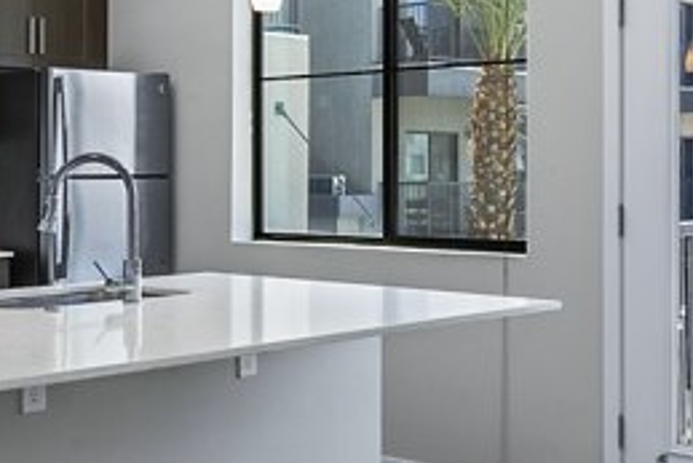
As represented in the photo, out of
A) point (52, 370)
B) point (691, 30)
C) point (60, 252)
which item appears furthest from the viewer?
point (60, 252)

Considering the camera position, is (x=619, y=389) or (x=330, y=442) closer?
(x=330, y=442)

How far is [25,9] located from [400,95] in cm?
180

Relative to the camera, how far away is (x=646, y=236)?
4488 mm

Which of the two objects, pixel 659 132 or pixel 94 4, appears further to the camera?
pixel 94 4

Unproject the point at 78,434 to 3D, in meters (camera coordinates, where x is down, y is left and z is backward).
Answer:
(0.48, 0.63, -2.96)

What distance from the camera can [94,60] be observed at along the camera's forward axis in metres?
6.05

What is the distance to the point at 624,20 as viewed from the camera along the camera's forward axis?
4502 mm

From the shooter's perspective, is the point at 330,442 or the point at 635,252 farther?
the point at 635,252

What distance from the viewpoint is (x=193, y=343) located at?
258cm

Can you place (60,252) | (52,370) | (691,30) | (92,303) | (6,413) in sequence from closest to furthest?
(52,370) → (6,413) → (92,303) → (691,30) → (60,252)

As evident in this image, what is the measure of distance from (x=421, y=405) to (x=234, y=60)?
171 centimetres

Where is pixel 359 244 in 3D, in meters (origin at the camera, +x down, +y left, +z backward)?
(0.05, -0.05, -5.29)

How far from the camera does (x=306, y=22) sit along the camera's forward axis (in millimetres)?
5556

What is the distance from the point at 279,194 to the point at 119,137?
754mm

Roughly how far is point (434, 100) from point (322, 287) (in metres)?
1.62

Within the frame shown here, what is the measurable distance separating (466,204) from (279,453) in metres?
1.82

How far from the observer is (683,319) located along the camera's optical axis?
175 inches

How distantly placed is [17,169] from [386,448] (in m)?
1.94

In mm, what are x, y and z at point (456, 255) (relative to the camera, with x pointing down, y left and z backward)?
(89, -407, -4930)

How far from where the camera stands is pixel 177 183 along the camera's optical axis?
582 cm

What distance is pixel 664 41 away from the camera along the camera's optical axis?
443cm

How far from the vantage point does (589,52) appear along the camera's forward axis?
4.59 metres
